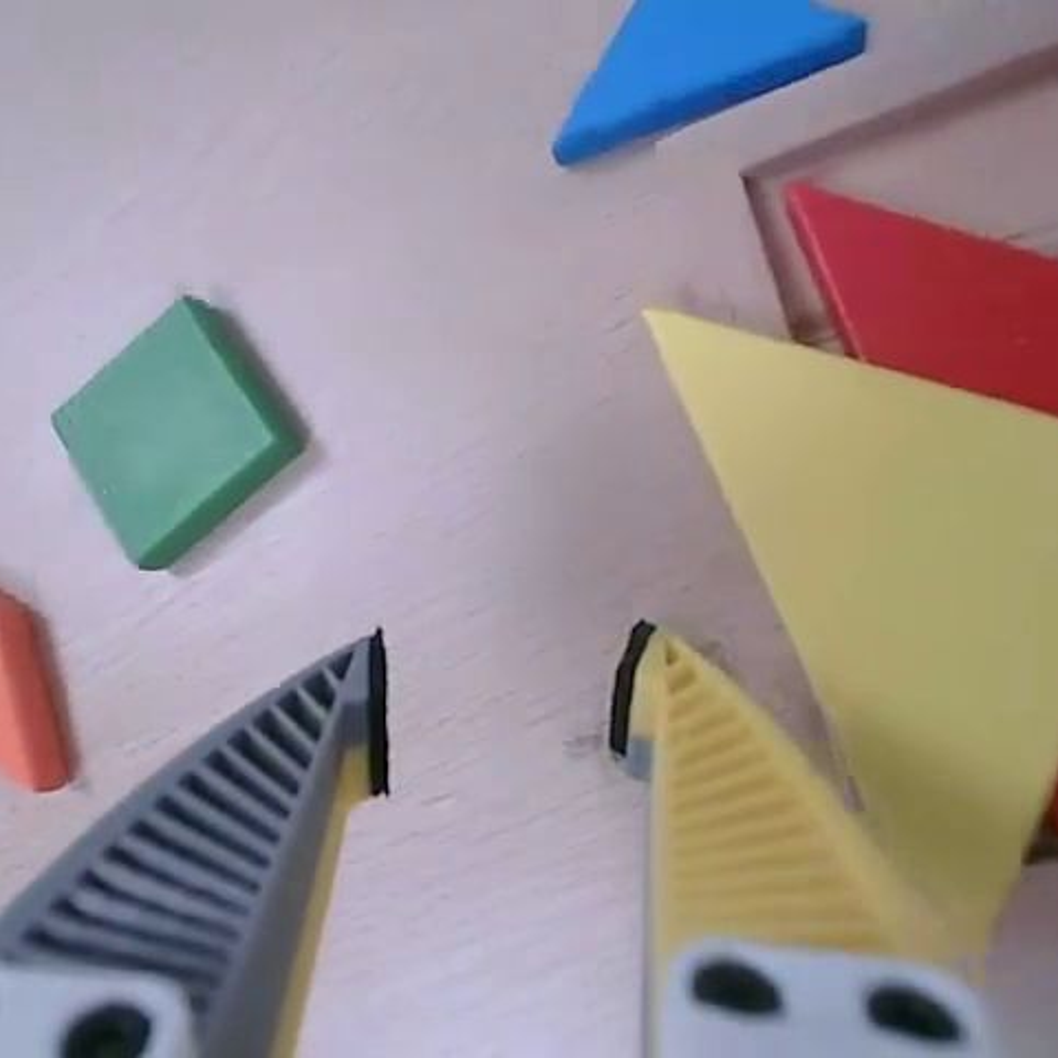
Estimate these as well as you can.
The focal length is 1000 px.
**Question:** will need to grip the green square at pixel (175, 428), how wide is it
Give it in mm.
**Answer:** 39

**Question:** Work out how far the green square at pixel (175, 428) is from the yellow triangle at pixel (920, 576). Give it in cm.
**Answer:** 12.1

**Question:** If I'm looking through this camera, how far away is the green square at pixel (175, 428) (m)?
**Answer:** 0.176

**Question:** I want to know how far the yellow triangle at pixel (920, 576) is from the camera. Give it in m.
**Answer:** 0.137

